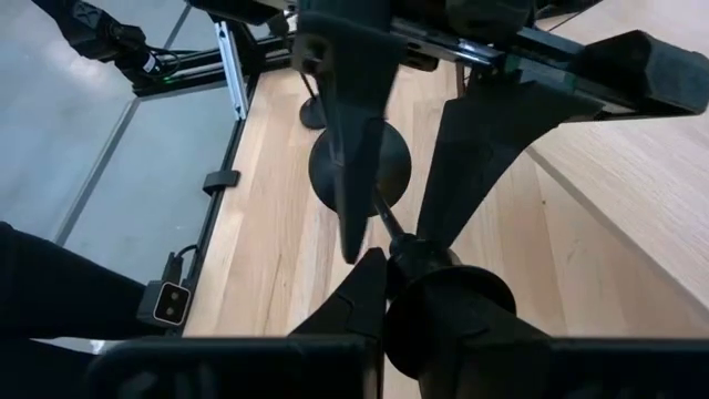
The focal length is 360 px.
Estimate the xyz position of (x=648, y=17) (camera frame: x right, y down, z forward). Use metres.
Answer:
(0.234, -0.148, 0.284)

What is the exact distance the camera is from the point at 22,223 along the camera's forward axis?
6.659 feet

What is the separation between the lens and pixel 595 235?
35.3cm

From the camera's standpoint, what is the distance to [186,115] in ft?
6.90

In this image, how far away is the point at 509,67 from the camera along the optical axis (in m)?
0.12

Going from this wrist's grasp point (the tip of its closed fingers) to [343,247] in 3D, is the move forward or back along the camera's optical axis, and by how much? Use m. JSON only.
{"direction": "forward", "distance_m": 0.019}

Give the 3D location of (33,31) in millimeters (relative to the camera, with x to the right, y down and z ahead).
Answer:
(-3162, -1675, 3487)

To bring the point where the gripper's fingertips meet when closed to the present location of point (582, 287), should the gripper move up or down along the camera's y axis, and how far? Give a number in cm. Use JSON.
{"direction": "down", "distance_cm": 6.2}

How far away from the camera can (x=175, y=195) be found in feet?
5.85

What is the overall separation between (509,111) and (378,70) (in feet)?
0.15

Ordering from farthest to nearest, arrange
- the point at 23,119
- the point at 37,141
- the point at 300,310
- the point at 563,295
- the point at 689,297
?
the point at 23,119, the point at 37,141, the point at 300,310, the point at 563,295, the point at 689,297

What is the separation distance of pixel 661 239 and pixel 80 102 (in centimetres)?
329.8

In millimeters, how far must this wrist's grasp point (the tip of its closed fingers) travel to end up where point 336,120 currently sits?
48

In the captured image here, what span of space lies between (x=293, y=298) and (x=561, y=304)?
10.90 inches

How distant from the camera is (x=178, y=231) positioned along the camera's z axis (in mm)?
1653

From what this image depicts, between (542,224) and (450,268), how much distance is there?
0.34 m

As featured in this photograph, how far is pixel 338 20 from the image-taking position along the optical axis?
9.7cm

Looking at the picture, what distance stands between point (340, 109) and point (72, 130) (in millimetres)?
3023

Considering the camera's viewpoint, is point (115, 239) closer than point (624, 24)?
No

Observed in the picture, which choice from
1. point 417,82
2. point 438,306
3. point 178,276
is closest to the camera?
point 438,306

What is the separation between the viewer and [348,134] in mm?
114

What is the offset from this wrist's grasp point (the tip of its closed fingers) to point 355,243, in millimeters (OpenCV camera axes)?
(-11, -4, 16)

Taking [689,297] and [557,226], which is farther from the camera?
[557,226]

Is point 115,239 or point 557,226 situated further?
point 115,239

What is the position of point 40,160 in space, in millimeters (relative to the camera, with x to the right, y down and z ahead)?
(-2065, -276, 2318)

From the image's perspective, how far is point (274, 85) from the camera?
2.040 feet

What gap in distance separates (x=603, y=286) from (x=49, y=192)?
272.4 centimetres
